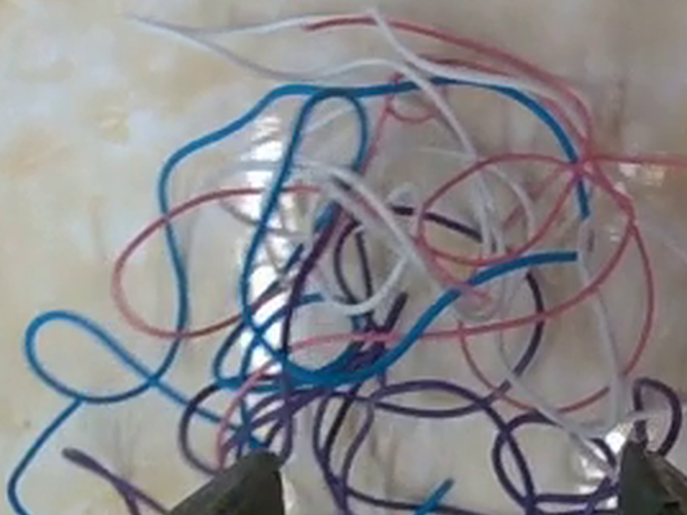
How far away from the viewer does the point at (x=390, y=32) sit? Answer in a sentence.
The distance between the lens and the point at (x=390, y=32) is 0.219 m.
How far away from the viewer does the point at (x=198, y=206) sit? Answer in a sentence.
The distance between the lens and the point at (x=198, y=206) is 0.245 m.
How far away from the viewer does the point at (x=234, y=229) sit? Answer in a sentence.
The distance between the lens and the point at (x=234, y=229) is 0.241 m.
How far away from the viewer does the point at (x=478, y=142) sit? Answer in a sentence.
The distance between the lens and the point at (x=478, y=142) is 0.214 m.
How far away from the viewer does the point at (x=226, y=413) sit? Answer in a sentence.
The distance between the lens and the point at (x=226, y=413) is 0.248 m.
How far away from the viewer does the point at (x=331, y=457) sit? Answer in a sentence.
The distance between the lens and the point at (x=331, y=457) is 0.237 m.
